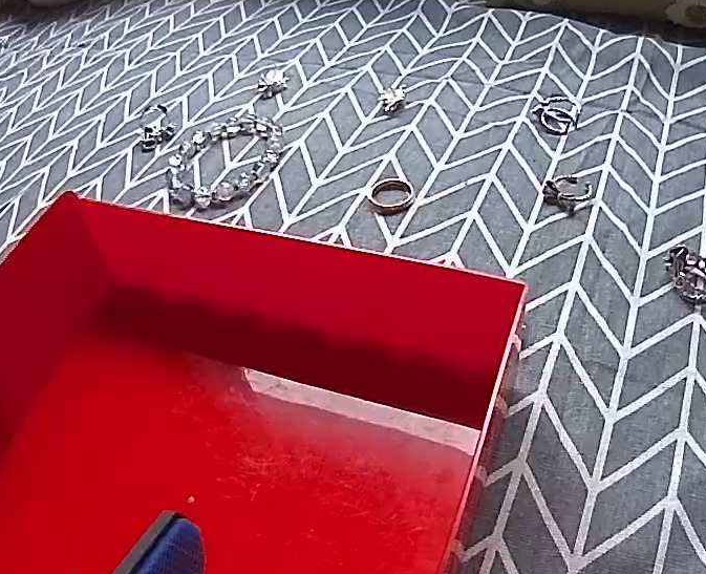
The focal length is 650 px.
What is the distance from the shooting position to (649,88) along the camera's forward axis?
36.0 cm

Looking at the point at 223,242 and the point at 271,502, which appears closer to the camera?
the point at 271,502

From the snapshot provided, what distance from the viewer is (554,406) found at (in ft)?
0.743

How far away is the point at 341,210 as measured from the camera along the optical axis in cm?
31.4

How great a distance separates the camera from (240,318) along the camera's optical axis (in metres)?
0.269

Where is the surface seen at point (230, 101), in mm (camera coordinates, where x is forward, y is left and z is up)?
(405, 82, 120)

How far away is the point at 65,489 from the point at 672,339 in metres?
0.252

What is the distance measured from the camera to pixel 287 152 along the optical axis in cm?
35.6

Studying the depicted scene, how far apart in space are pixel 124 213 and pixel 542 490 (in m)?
0.197

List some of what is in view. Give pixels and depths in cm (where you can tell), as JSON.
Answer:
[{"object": "beaded bracelet", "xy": [225, 162]}, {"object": "empty red tray", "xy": [301, 279], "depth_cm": 24.0}, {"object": "gold ring", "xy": [392, 195]}]

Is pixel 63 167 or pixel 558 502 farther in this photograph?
pixel 63 167

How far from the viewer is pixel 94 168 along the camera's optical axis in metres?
0.380

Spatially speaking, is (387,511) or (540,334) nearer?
(387,511)

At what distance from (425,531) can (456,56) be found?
316mm

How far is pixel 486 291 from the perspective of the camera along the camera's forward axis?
206 mm

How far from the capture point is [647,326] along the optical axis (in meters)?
0.243

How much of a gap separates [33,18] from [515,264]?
0.622m

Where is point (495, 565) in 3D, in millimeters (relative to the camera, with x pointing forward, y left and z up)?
(190, -44, -89)
